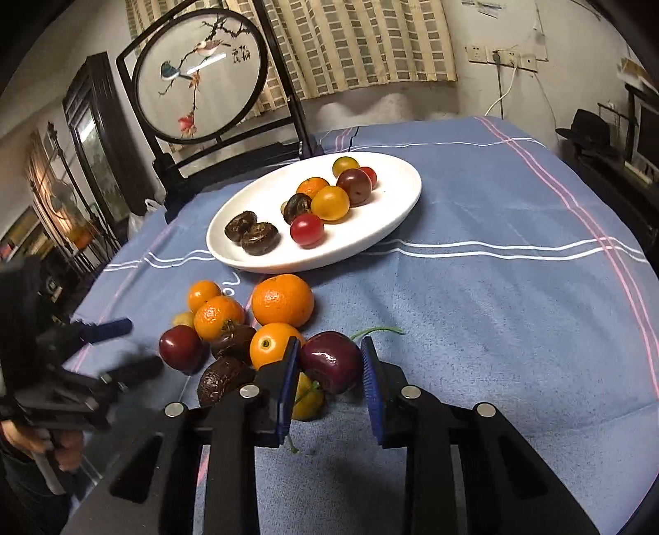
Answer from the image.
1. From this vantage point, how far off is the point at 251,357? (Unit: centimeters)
Roughly 14.6 cm.
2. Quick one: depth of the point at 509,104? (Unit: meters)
Roughly 0.663 m.
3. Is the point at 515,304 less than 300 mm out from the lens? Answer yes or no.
Yes.
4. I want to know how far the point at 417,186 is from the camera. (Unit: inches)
Roughly 9.3 in.
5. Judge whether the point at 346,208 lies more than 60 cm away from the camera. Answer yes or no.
No.
